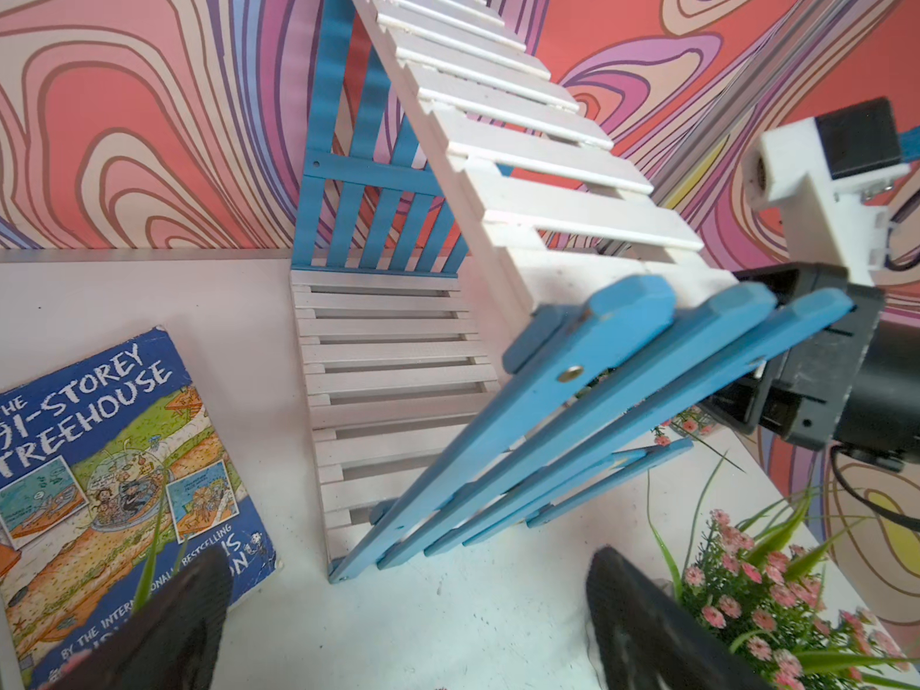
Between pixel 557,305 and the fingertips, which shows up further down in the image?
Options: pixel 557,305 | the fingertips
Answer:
the fingertips
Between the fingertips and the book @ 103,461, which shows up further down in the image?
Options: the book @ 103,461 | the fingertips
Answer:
the fingertips
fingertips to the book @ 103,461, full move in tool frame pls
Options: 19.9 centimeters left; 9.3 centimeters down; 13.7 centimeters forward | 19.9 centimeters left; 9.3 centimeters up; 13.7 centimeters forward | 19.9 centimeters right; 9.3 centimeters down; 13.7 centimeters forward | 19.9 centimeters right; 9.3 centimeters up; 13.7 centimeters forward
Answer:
19.9 centimeters left; 9.3 centimeters down; 13.7 centimeters forward
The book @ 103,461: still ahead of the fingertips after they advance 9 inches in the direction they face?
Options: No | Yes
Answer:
No
